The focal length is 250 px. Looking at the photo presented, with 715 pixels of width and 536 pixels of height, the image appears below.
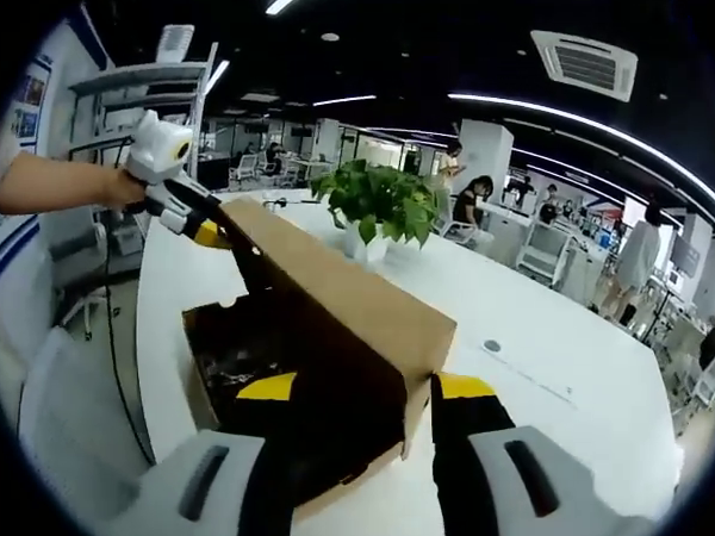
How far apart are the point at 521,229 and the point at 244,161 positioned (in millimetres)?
5134

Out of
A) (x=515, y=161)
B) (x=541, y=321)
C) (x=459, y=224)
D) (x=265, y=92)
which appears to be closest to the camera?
(x=541, y=321)

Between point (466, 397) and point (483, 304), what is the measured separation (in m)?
0.615

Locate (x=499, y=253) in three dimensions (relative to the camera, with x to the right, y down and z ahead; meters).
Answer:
(1.706, -0.177, 2.672)

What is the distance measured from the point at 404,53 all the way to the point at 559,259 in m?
3.360

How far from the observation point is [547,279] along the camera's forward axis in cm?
196.1

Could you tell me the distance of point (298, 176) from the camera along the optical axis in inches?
209.75

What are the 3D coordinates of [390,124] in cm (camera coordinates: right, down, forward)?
(80.0, -360.0, 553.2)

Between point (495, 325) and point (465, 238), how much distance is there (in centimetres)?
225.6

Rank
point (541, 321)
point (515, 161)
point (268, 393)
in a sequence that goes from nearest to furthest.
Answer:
point (268, 393) < point (541, 321) < point (515, 161)

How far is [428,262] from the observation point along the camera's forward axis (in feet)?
2.715

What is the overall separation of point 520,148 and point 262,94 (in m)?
6.380

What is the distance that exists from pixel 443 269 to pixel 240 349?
66.0 centimetres

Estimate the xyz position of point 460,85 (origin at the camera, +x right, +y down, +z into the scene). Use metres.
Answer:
(1.693, -3.054, 3.106)

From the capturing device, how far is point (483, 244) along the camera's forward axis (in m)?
2.612

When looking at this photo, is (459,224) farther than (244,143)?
No

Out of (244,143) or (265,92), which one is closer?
(265,92)

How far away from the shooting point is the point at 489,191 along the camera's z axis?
8.273ft

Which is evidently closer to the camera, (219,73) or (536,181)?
(219,73)

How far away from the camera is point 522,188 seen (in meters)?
4.473

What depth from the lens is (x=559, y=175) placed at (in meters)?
4.434

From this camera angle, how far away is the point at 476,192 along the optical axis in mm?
2557

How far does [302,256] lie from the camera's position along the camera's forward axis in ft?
0.554
